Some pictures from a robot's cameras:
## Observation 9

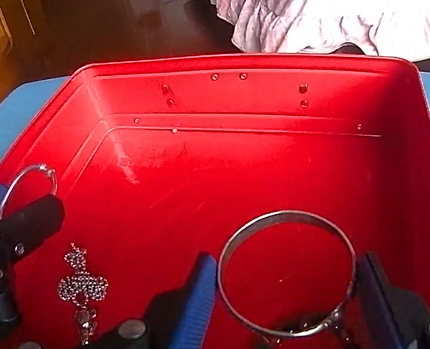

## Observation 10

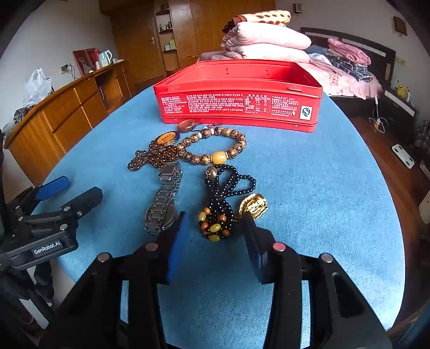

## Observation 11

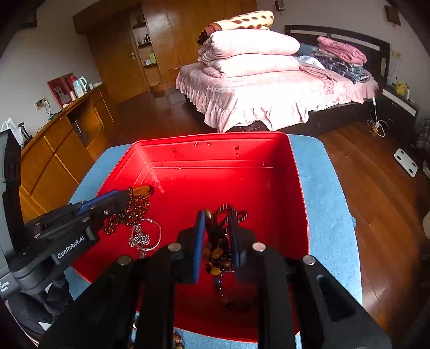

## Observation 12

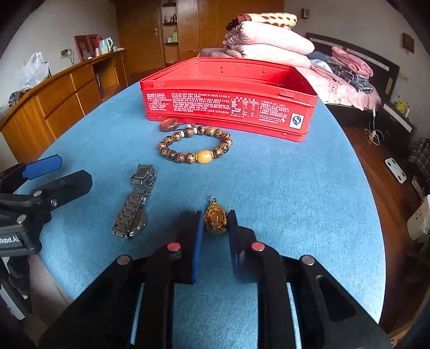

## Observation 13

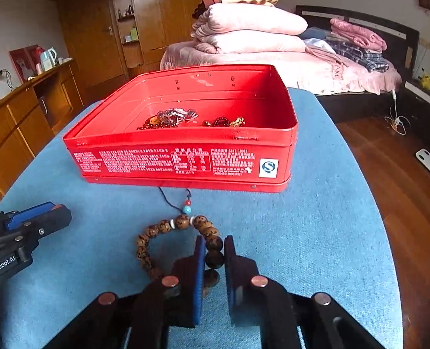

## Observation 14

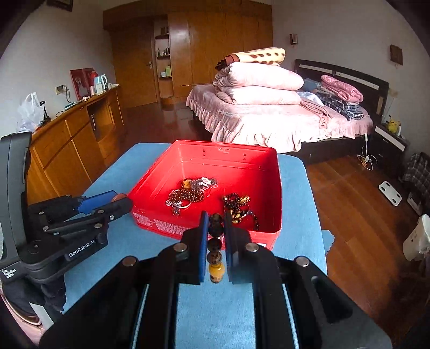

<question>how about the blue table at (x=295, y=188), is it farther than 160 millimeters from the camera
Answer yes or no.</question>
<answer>Yes</answer>
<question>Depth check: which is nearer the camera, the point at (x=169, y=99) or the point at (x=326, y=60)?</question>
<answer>point at (x=326, y=60)</answer>
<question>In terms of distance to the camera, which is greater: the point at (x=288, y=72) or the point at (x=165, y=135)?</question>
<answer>point at (x=165, y=135)</answer>
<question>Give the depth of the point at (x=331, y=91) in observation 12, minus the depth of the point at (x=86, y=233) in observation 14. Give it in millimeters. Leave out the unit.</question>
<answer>839</answer>
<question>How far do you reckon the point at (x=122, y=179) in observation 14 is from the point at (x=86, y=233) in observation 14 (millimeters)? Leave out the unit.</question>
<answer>342</answer>
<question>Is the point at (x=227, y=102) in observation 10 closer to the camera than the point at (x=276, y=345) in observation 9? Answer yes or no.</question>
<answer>No</answer>
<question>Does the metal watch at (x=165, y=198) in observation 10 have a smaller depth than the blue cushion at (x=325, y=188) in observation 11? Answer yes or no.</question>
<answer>Yes</answer>
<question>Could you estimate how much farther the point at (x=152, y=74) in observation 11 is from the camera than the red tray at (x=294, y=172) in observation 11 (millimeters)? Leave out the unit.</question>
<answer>2541</answer>
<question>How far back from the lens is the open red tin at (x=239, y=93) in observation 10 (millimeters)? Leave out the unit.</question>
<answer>191</answer>
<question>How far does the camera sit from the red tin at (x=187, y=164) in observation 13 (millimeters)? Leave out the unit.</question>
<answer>181</answer>
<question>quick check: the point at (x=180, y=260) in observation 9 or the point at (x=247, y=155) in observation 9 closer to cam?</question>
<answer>point at (x=180, y=260) in observation 9</answer>
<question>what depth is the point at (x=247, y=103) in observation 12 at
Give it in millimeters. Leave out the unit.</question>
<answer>181</answer>
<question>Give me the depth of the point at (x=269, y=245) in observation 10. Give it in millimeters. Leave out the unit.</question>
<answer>72</answer>
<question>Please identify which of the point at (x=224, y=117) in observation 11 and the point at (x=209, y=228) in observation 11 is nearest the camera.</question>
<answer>point at (x=209, y=228) in observation 11</answer>
